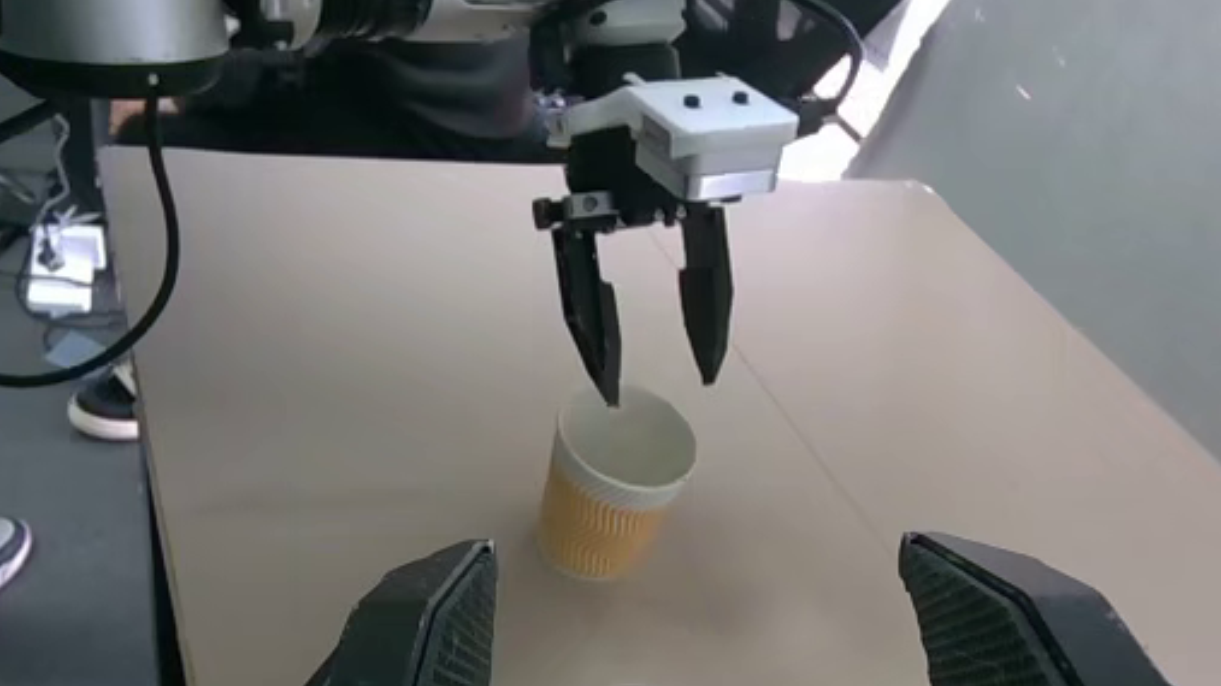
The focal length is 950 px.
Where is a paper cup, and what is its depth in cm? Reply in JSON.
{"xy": [622, 460], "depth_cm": 46.6}
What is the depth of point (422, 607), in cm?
8.1
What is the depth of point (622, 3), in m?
0.345
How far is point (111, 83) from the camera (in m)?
0.278
